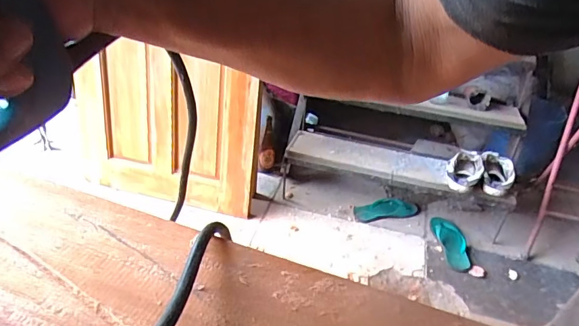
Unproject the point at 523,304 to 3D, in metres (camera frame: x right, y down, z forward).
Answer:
(0.745, 0.453, 1.398)

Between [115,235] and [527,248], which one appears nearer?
[115,235]

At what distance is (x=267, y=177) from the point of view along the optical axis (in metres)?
1.828

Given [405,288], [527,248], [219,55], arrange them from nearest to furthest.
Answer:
[219,55], [405,288], [527,248]

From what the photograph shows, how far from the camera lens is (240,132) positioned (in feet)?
4.900

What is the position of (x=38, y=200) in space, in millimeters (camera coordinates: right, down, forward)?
(-170, 25, 290)

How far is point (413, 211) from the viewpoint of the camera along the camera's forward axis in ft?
5.693

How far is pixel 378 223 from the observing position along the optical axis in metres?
1.667

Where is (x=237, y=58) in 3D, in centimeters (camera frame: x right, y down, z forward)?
(-3.6, -7.3, 30.4)

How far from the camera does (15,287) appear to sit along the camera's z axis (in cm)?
22.9

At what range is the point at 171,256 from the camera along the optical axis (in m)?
0.259

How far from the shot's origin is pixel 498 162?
61.02 inches

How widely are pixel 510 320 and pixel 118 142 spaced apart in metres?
1.391

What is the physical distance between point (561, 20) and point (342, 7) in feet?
0.455

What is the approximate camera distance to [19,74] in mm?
203

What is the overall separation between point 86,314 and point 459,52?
29.2 centimetres

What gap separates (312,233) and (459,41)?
1346 millimetres

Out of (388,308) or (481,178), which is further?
(481,178)

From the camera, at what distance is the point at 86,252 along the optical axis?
0.254m

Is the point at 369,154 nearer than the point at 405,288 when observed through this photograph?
No

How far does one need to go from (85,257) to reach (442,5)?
27.7cm

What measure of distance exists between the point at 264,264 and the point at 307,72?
14.9 cm

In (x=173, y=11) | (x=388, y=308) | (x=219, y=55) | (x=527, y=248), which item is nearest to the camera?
(x=388, y=308)
